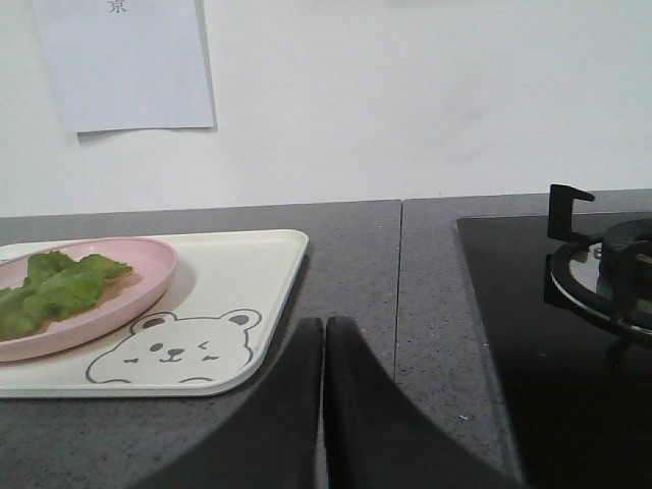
### Which one is less deep in the scene, the metal burner located at 607,270 or pixel 590,22? Return JSON.
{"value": "metal burner located at 607,270"}

### Which one is less deep in the scene, the paper sheet located at 126,61 or the vegetables located at 57,289? Return JSON.
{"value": "vegetables"}

### Which one is less deep in the scene, the cream bear tray located at 251,270 or pixel 616,409? Return JSON.
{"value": "pixel 616,409"}

### Which one is less deep in the scene, pixel 45,462 or pixel 128,124? Return JSON.
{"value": "pixel 45,462"}

### Less than 48 inches between the lens and pixel 355,119? Return JSON.
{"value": true}

### What's the distance between the metal burner located at 607,270 and the cream bear tray located at 251,270 (inches)? Return JSON.
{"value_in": 12.0}

### Work out how far pixel 172,111 is from the camera's viewpoint. Answer in inches. Return JSON.
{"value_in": 26.7}

### Pixel 202,184 — depth (inches)? Return JSON.
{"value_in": 28.1}

